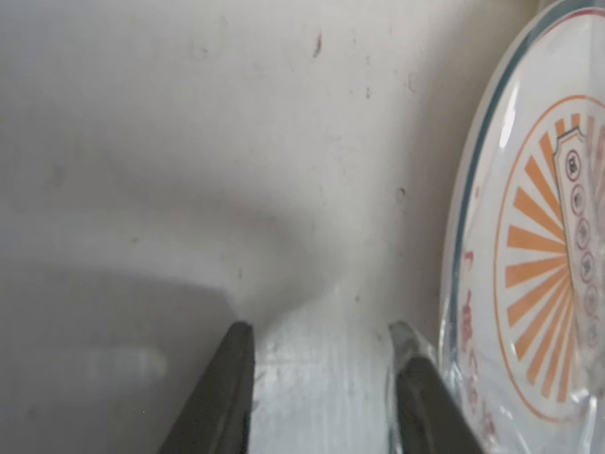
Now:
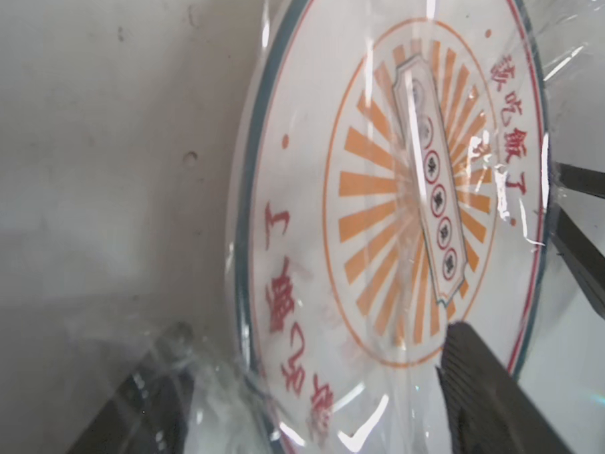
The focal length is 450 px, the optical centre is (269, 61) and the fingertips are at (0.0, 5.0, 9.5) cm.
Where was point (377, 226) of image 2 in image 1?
[536, 279]
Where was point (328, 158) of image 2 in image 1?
[501, 210]
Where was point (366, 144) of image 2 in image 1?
[530, 203]
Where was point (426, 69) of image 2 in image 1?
[583, 142]
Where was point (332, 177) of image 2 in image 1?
[503, 228]
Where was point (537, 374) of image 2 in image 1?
out of view
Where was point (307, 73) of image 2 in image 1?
[498, 138]
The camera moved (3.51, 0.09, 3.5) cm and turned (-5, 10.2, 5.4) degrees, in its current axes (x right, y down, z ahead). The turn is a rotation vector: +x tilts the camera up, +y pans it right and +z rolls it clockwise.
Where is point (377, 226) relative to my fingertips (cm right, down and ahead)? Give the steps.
In image 1: (536, 279)
Lens distortion: small
Corrected for the turn = (536, 279) rotated by (5, -10.2, -5.4) degrees = (445, 197)
Shift in x = 445 − 377 = 68 px
Pixels from centre = 445 − 269 = 176 px
Depth = (focal length × move right − pixels from centre × move ahead) / shift = (450 × 3.51 − 176 × 3.5) / 68 = (1579.5 − 616) / 68 = 963.5 / 68 = 14.2 cm
Right of the camera ≈ 3.4 cm
Down from the camera ≈ 4.9 cm
From the fingertips = (right, down, depth) − fingertips = (3.4, 4.9, 14.2) − (0.0, 5.0, 9.5) = (3.4, -0.1, 4.7) cm
If I closed now, would that point be between the fingertips? no
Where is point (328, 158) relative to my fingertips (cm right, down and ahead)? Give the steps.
In image 1: (501, 210)
Lens distortion: small
Corrected for the turn = (501, 210) rotated by (5, -10.2, -5.4) degrees = (413, 142)
Shift in x = 413 − 328 = 85 px
Pixels from centre = 413 − 269 = 144 px
Depth = (focal length × move right − pixels from centre × move ahead) / shift = (450 × 3.51 − 144 × 3.5) / 85 = (1579.5 − 504) / 85 = 1075.5 / 85 = 12.7 cm
Right of the camera ≈ 1.7 cm
Down from the camera ≈ 2.5 cm
From the fingertips = (right, down, depth) − fingertips = (1.7, 2.5, 12.7) − (0.0, 5.0, 9.5) = (1.7, -2.5, 3.2) cm
If I closed now, would that point be between the fingertips? no
